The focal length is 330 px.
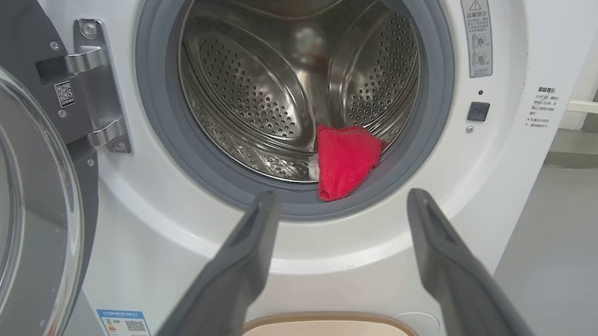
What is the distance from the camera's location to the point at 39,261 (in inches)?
10.52

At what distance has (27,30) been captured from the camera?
0.888 feet

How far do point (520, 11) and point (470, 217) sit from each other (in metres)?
0.25

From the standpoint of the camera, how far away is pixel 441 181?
406mm

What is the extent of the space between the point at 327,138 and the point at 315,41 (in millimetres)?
281

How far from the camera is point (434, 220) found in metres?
0.09

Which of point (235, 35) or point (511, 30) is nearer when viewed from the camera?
point (511, 30)

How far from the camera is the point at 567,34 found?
0.969ft

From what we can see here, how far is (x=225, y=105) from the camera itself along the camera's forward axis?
0.76 metres

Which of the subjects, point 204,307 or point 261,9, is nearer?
point 204,307

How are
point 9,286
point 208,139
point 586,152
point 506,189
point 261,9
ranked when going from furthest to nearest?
point 586,152
point 261,9
point 208,139
point 506,189
point 9,286

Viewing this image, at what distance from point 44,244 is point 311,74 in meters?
0.55

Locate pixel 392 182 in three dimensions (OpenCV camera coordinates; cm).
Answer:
(11.7, 2.0, 40.6)

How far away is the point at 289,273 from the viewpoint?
46.8 cm

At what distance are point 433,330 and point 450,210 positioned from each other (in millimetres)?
249

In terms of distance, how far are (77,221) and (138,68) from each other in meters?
0.18

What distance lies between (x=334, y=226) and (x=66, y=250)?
0.959ft

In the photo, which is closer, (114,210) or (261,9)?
(114,210)

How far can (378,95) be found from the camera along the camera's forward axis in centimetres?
72.2

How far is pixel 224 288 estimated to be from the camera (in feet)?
0.25

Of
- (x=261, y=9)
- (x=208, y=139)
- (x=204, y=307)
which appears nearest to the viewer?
(x=204, y=307)

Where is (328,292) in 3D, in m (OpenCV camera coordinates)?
(0.044, 0.185, 0.486)

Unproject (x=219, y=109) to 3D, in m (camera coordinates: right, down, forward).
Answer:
(-0.173, -0.127, 0.759)
